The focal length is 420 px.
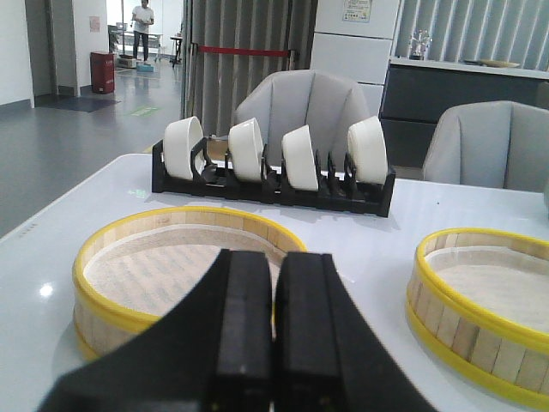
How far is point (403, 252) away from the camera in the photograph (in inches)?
23.14

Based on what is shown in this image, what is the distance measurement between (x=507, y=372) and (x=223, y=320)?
0.355 metres

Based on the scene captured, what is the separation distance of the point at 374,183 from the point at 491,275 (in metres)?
0.258

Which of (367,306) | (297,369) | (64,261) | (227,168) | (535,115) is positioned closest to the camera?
(297,369)

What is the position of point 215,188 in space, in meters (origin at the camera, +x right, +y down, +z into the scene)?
(-0.100, 0.002, 0.706)

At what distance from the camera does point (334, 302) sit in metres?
0.092

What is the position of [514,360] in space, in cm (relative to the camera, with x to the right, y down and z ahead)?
(19.3, 14.1, 34.3)

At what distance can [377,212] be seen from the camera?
0.700 meters

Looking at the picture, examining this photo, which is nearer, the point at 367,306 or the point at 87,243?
the point at 87,243

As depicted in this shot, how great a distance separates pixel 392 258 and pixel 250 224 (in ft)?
0.676

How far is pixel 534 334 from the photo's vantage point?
0.331 m

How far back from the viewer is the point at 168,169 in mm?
705

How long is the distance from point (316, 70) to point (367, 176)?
976 millimetres

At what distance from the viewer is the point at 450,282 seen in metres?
0.465

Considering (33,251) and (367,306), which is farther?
(33,251)

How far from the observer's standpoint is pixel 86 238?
544mm

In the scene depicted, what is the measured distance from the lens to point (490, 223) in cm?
72.1

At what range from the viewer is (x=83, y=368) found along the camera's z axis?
65 mm

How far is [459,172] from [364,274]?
62.6 centimetres

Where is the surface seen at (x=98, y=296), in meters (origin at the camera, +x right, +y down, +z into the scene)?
(-0.139, 0.086, 0.332)

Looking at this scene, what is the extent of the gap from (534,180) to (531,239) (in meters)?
0.598

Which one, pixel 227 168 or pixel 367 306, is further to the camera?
pixel 227 168

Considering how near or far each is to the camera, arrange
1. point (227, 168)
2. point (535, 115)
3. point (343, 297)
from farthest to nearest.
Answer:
point (535, 115)
point (227, 168)
point (343, 297)
